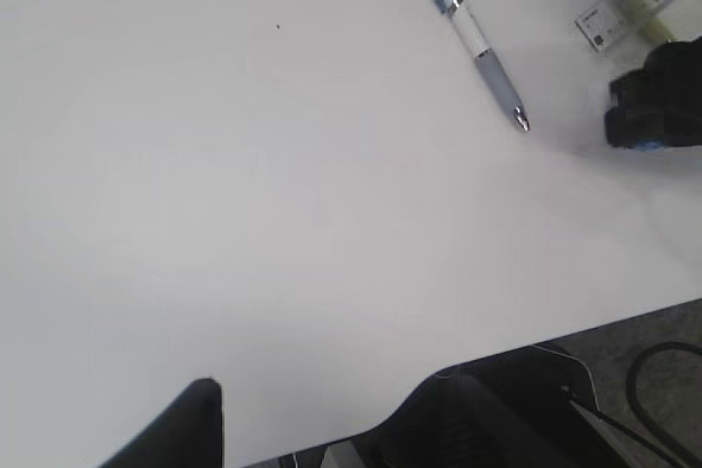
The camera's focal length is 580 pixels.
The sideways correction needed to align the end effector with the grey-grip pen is 0.10 m right.
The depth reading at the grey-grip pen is 0.36 m.
